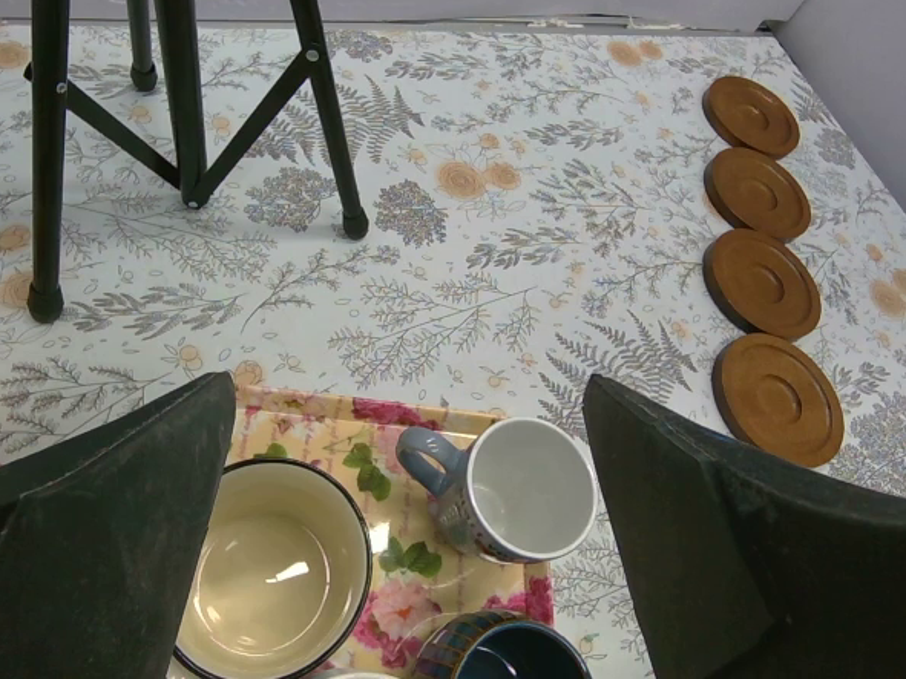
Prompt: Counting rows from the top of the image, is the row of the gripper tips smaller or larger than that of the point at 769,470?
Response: The row number is smaller for the gripper tips.

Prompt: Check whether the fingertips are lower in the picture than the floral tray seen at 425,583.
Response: No.

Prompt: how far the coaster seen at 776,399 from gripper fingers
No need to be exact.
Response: The distance separating the coaster seen at 776,399 from the fingertips is 43 centimeters.

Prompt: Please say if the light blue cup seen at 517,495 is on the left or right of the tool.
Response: Compared with the jaws, the light blue cup seen at 517,495 is off to the right.

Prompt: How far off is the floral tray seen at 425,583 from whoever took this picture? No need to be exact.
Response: The z-distance from the camera to the floral tray is 34 centimeters.

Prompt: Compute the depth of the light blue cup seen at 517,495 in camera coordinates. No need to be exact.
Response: Along the camera's viewing axis, the light blue cup seen at 517,495 is 34 centimeters out.

